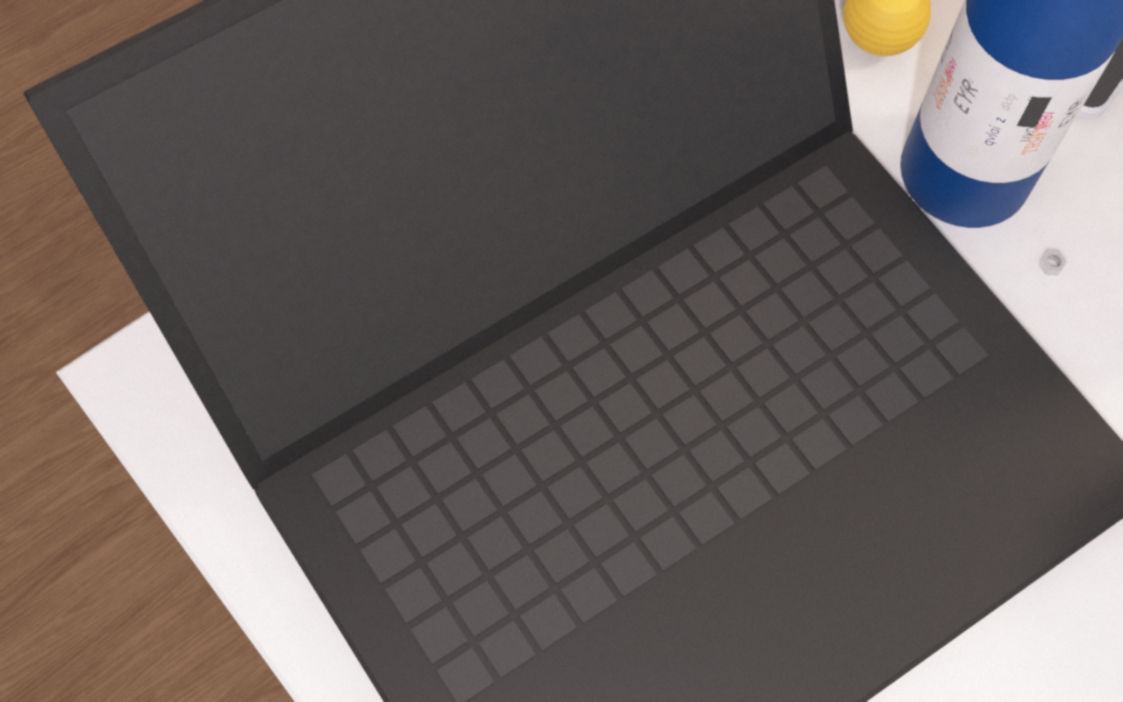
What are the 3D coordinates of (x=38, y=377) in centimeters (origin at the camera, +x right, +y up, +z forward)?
(-47.8, -2.4, 137.5)

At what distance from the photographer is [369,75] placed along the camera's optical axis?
54.0 cm

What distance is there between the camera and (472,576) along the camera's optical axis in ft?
1.937

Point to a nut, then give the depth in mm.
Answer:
(1055,258), 665 mm

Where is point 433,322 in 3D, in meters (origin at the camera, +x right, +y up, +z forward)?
(-0.052, 0.012, 0.610)

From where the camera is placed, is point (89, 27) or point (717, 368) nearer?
point (717, 368)

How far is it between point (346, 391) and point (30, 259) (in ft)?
3.036

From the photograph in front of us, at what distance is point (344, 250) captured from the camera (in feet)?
1.873

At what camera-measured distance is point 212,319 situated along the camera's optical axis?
0.556 metres

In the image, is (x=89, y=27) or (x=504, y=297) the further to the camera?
(x=89, y=27)

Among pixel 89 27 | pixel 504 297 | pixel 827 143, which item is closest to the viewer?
pixel 504 297

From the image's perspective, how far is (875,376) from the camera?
0.628 meters

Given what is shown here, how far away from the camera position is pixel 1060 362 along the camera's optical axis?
25.44 inches

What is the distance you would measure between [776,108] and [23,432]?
0.928m

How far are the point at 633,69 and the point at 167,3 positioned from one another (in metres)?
1.073

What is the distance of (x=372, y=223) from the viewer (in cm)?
57.1

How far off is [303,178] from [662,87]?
0.511 ft

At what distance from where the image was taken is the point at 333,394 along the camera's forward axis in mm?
602
